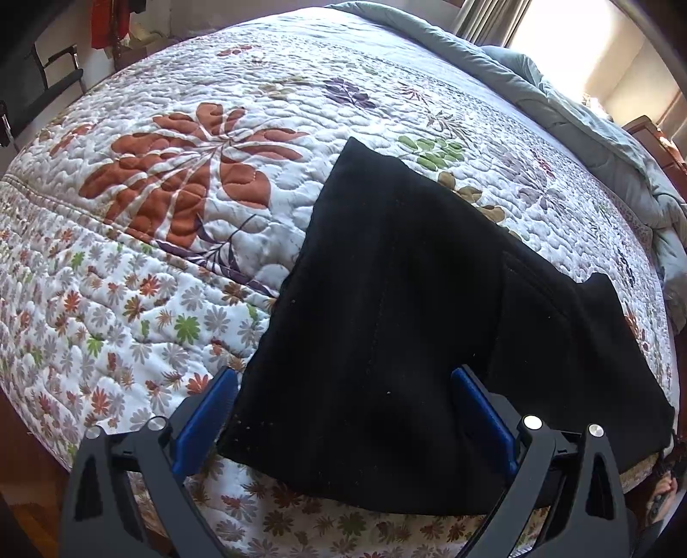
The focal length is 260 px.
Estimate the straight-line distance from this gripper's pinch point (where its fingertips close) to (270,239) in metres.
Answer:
0.075

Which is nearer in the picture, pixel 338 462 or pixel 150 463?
pixel 150 463

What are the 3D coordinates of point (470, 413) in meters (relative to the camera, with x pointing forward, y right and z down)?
(0.086, 0.049, 0.047)

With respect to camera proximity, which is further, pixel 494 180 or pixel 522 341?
pixel 494 180

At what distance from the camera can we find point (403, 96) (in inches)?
11.47

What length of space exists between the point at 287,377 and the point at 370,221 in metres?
0.066

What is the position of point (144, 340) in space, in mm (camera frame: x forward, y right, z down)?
(101, -98, 24)

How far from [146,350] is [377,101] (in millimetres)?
332

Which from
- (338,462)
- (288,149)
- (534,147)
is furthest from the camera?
(534,147)

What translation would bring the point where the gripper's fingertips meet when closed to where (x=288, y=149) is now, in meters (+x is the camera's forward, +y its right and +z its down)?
(0.039, -0.040, -0.139)

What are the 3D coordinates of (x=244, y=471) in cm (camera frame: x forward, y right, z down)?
(8.9, -4.2, 7.8)

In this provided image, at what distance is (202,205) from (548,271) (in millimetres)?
227

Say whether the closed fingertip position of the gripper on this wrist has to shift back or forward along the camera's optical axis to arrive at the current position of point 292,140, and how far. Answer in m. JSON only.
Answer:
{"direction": "forward", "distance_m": 0.045}

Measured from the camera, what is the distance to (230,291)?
0.125 metres

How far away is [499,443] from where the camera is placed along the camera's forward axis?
0.063 metres

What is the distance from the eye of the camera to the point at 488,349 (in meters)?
0.111

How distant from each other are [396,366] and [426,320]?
0.024 m

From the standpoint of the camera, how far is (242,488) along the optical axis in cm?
8.5

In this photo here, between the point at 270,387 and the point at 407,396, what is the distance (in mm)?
50

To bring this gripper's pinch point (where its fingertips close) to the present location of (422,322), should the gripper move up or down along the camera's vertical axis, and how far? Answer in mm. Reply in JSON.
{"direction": "up", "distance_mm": 22}

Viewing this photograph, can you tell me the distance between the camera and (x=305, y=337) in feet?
0.290

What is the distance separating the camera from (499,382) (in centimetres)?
10.9

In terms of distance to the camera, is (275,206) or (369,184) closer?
(369,184)

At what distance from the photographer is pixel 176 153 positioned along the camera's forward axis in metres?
0.147

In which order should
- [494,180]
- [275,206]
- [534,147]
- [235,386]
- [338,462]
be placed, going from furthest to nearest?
[534,147], [494,180], [275,206], [235,386], [338,462]

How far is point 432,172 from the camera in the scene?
0.688ft

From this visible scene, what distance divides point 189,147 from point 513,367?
0.257 m
